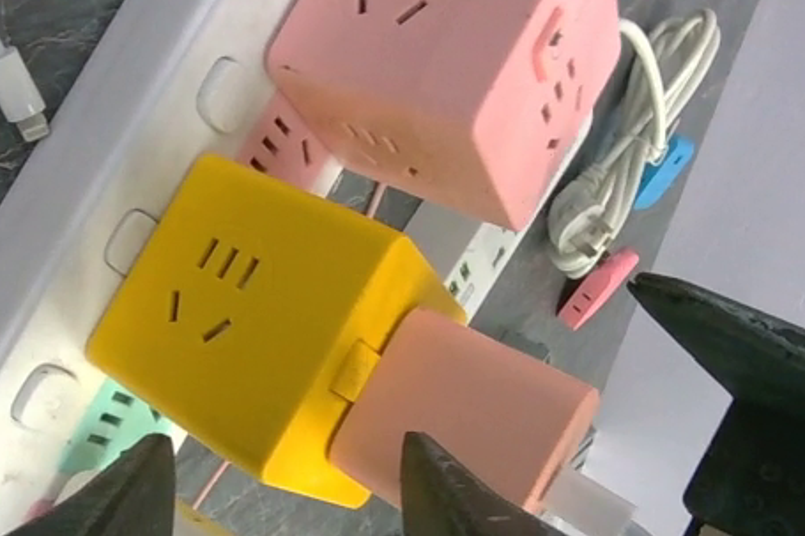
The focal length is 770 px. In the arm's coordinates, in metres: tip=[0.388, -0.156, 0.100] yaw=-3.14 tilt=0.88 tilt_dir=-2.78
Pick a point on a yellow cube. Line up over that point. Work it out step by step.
Yellow cube: pixel (273, 287)
Where the gripper would land: (231, 412)
Gap right in the image ≈ 0.020 m
Gap up in the image ≈ 0.018 m
Image right, in the arm's axes = (cos(yaw), sin(yaw)) = (cos(-3.14), sin(-3.14)) = (-1.000, -0.002)
Image up, in the arm's axes = (-sin(yaw), cos(yaw)) = (0.002, -1.000)
Move = gap right × image right + gap up × image up = 0.020 × (-1.000, -0.002) + 0.018 × (0.002, -1.000) = (-0.020, -0.018) m
Target = tip + move = (0.388, -0.156) + (-0.020, -0.018) = (0.368, -0.174) m
Distance to move = √((-0.020)² + (-0.018)²) = 0.027 m
Already lined up (within 0.02 m)? 0.027 ≥ 0.02, so no
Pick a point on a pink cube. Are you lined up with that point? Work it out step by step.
Pink cube: pixel (444, 48)
Where the gripper would land: (231, 412)
Gap right in the image ≈ 0.068 m
Gap up in the image ≈ 0.059 m
Image right, in the arm's axes = (cos(yaw), sin(yaw)) = (cos(-3.14), sin(-3.14)) = (-1.000, -0.002)
Image up, in the arm's axes = (-sin(yaw), cos(yaw)) = (0.002, -1.000)
Move = gap right × image right + gap up × image up = 0.068 × (-1.000, -0.002) + 0.059 × (0.002, -1.000) = (-0.068, -0.059) m
Target = tip + move = (0.388, -0.156) + (-0.068, -0.059) = (0.320, -0.215) m
Distance to move = √((-0.068)² + (-0.059)²) = 0.090 m
Lined up (within 0.02 m)? 0.090 ≥ 0.02, so no
